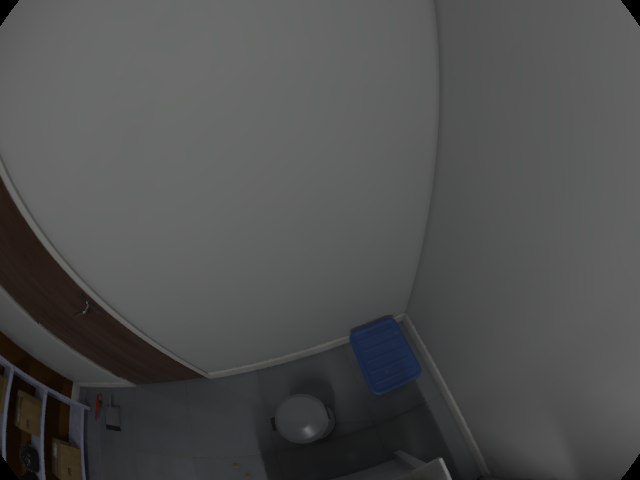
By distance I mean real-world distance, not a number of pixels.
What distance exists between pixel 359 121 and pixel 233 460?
71.15 inches

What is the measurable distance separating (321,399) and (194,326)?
2.801 ft

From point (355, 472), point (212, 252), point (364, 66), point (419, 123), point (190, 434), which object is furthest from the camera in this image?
point (190, 434)

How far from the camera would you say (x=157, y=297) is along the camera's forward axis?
0.73 metres

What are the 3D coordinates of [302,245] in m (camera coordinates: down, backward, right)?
(0.018, -0.778, -0.059)

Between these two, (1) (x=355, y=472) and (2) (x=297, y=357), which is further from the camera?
(2) (x=297, y=357)

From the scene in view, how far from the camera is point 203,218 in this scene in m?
0.60

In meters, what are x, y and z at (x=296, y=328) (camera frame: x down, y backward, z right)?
(0.456, -1.132, -0.121)

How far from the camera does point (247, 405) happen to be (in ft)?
3.85

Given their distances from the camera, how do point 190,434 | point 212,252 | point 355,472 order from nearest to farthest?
1. point 212,252
2. point 355,472
3. point 190,434

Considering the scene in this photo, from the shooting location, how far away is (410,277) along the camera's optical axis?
3.727ft

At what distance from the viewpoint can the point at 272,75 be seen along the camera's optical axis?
42.4 centimetres

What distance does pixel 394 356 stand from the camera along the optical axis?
1.08 meters

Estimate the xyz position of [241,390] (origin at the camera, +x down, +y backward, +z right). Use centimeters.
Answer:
(99.7, -125.2, -52.0)

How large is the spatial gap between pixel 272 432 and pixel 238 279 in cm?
103.9

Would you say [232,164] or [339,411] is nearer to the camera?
[232,164]

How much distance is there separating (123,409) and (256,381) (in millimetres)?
1350

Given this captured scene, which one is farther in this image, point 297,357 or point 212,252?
point 297,357

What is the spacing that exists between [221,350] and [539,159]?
4.935 ft

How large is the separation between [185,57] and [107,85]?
0.688 ft

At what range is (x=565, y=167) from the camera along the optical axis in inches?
10.13

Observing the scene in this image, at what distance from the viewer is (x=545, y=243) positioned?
360mm

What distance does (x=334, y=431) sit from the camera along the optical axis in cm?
100.9
